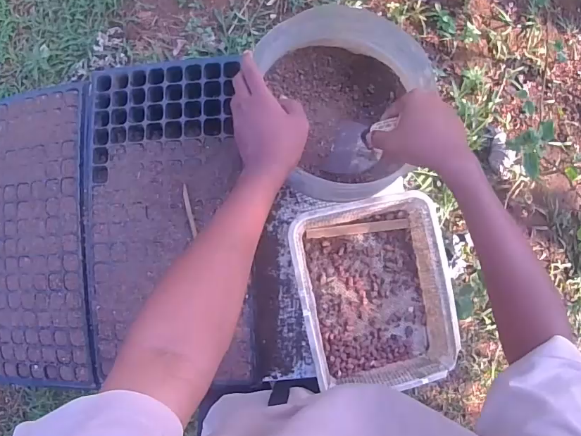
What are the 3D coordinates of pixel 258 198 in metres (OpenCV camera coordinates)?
(-0.031, -0.018, 0.418)

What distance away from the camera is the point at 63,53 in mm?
1407

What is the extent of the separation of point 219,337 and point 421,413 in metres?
0.192

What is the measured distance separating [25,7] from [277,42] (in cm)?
154.6

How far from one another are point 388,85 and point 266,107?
258 mm

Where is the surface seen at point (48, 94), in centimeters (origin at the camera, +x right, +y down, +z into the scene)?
(-42.9, -22.3, 66.2)

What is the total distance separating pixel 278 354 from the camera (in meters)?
0.677

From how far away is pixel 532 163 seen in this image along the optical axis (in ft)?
2.380

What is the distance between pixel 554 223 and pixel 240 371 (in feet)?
4.049

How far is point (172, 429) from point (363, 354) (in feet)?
1.559

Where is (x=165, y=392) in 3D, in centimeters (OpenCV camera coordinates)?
(-8.1, 11.3, 25.6)

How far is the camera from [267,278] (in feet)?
2.234

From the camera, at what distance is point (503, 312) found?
0.354 m

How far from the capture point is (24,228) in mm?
647

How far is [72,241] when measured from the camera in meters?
0.648

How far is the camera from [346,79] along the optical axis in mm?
670

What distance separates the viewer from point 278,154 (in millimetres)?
453
